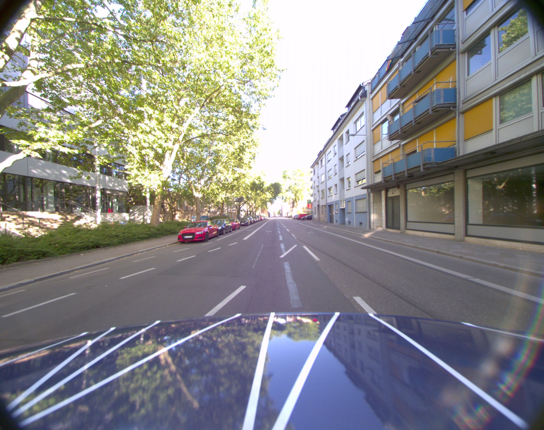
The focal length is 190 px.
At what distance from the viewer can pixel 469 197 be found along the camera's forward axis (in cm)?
871

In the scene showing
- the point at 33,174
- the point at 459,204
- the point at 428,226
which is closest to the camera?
the point at 459,204

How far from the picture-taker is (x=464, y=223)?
8.85 m

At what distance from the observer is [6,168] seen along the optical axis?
6.60 meters

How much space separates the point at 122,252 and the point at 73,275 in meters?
3.73

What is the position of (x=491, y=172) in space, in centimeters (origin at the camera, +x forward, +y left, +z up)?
(772, -884, 182)

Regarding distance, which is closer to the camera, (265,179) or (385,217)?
(385,217)

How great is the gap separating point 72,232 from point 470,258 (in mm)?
17226

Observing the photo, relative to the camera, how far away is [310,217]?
177 feet

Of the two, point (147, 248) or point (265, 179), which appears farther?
point (265, 179)

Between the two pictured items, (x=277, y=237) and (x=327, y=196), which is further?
(x=327, y=196)

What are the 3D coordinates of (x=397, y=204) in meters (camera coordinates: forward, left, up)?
(13.60, -8.88, 0.89)

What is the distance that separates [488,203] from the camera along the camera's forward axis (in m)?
12.7

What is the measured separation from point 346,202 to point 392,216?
927 centimetres

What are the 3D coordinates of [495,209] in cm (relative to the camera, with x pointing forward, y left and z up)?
(1272, -1482, 48)

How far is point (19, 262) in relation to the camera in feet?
21.8

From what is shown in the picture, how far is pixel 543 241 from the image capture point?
629 cm

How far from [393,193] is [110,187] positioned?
32.1 m

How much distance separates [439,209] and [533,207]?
243 inches

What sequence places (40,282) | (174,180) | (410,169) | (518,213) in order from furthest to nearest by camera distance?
(174,180)
(518,213)
(410,169)
(40,282)

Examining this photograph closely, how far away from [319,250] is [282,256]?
6.82ft

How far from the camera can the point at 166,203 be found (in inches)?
1659

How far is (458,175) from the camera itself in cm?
898
